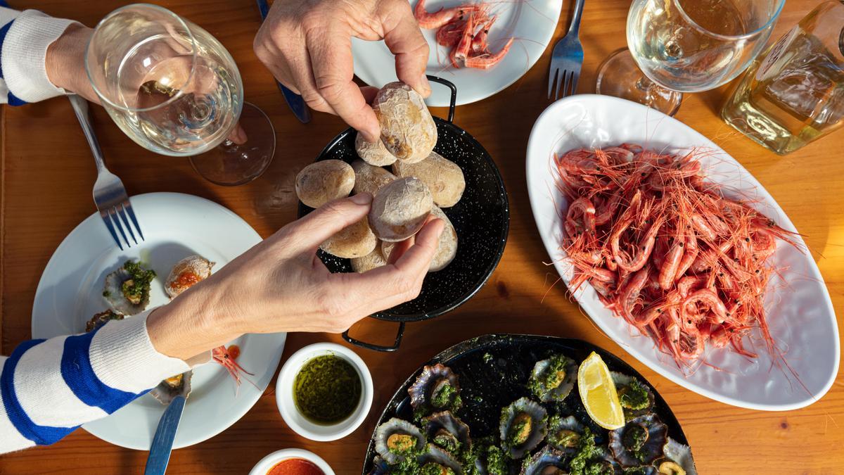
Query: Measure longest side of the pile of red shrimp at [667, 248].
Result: From one end to the other, the pile of red shrimp at [667, 248] is roughly 260 millimetres.
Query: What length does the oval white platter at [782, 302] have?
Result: Measured along its longest side, the oval white platter at [782, 302] is about 348 millimetres.
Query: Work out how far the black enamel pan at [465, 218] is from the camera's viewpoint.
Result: The black enamel pan at [465, 218] has a depth from the camera of 604 millimetres.
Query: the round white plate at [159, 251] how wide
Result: The round white plate at [159, 251] is roughly 224 millimetres across.
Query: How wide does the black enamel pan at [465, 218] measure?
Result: The real-world width of the black enamel pan at [465, 218] is close to 184 millimetres.
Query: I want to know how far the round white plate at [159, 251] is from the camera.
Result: The distance between the camera and the round white plate at [159, 251] comes out to 604 millimetres.
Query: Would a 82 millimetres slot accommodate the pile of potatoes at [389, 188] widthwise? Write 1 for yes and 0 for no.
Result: 0
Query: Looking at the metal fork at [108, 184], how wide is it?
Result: The metal fork at [108, 184] is roughly 24 millimetres across.
